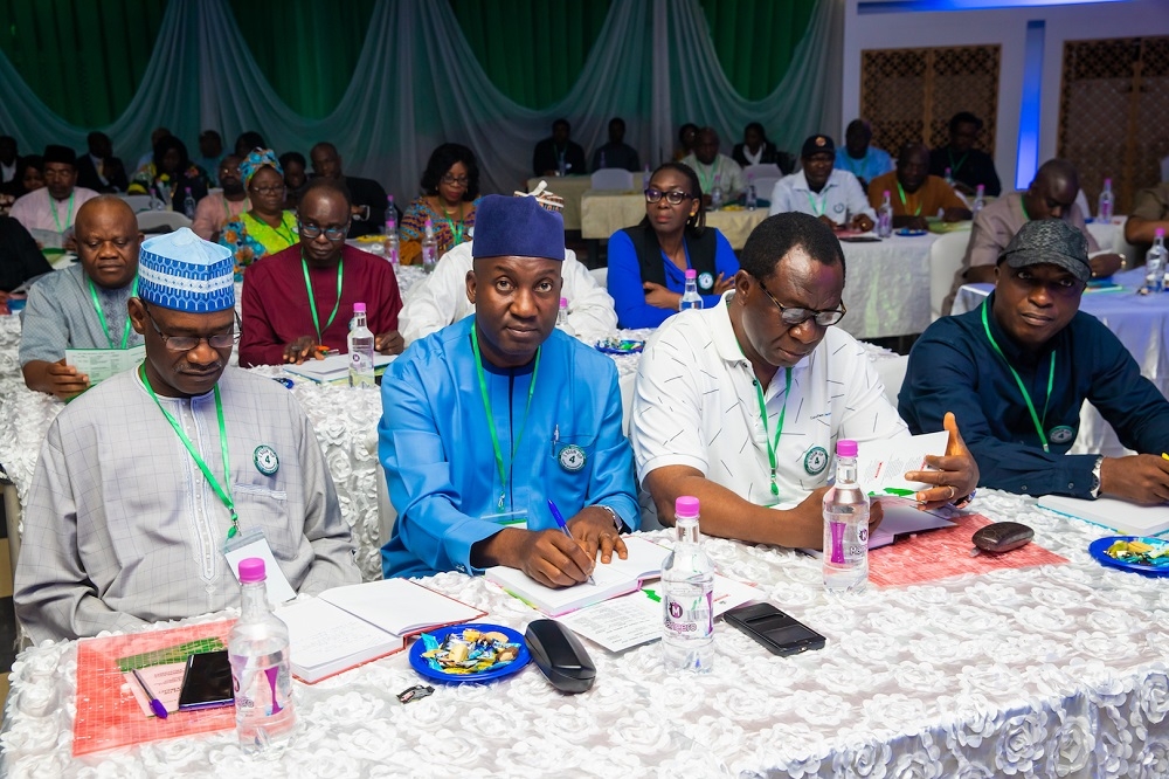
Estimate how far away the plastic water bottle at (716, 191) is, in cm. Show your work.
Edge pixels: (716, 176), (716, 208)
True size across the line of sight ≈ 29.8 cm
Size in the image = 208 - 176 = 32 px
Focal length ≈ 1030 px
Distance = focal length * true size / size in the image = 1030 * 29.8 / 32 = 959.2 cm
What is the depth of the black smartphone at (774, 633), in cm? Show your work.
Edge pixels: (723, 615), (824, 644)
True size across the line of sight ≈ 18.0 cm
Size in the image = sqrt((824 - 723)^2 + (644 - 615)^2) = 105 px
Distance = focal length * true size / size in the image = 1030 * 18.0 / 105 = 176.6 cm
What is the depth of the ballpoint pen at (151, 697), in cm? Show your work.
Edge pixels: (132, 670), (166, 718)
True size across the line of sight ≈ 8.7 cm
Size in the image = sqrt((166 - 132)^2 + (718 - 670)^2) = 59 px
Distance = focal length * true size / size in the image = 1030 * 8.7 / 59 = 151.9 cm
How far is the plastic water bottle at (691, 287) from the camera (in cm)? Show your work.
Edge pixels: (691, 268), (691, 309)
True size across the line of sight ≈ 18.3 cm
Size in the image = 309 - 268 = 41 px
Distance = focal length * true size / size in the image = 1030 * 18.3 / 41 = 459.7 cm
